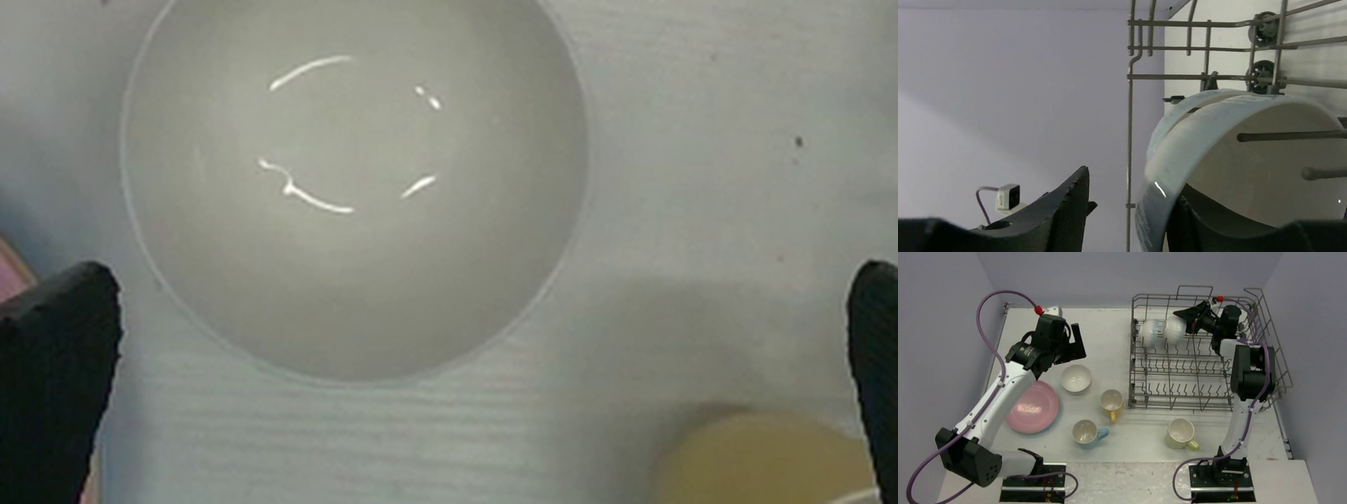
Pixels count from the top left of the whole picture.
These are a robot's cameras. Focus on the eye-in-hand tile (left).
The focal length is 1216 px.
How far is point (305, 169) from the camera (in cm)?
35.5
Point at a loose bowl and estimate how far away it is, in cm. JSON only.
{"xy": [355, 148], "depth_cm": 35.7}
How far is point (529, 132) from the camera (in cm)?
34.9
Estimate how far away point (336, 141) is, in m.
0.356
